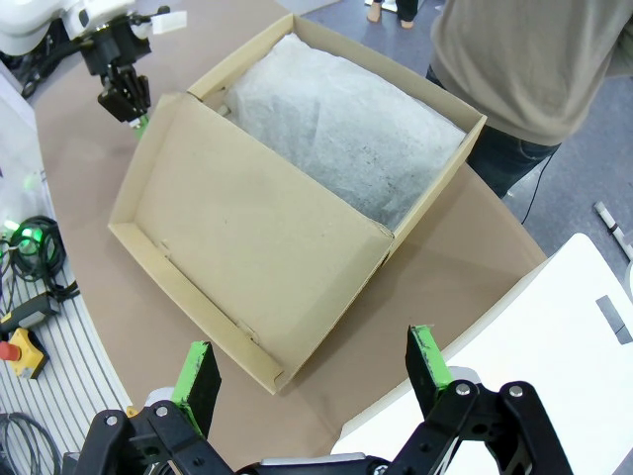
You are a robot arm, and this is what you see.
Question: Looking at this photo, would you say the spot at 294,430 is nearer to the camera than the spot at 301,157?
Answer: Yes.

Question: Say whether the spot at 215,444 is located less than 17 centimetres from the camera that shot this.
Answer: No.

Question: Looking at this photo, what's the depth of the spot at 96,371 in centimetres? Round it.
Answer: About 55 centimetres.

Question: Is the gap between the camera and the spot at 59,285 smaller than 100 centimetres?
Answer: Yes.

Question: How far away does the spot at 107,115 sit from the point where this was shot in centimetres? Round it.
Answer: About 58 centimetres.

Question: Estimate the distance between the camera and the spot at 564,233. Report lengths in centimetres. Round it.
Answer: About 137 centimetres.

